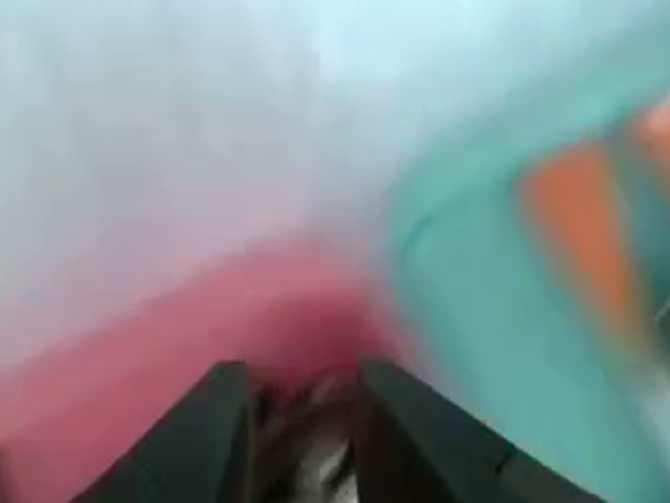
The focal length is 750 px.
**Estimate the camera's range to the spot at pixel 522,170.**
8.4in

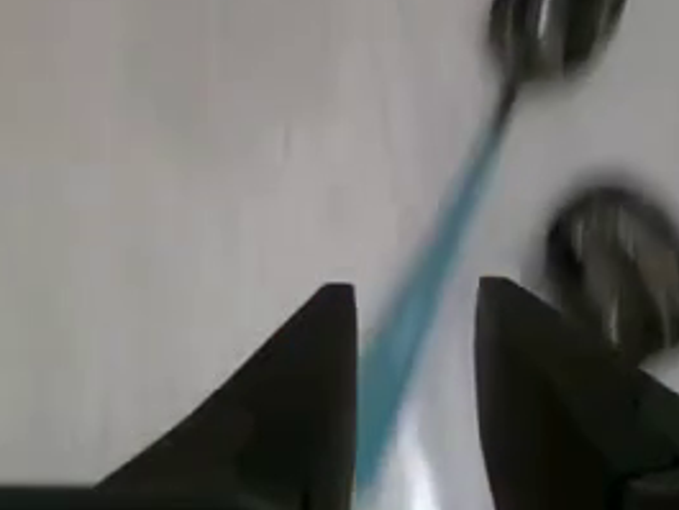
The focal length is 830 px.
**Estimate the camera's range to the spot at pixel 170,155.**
8.1in

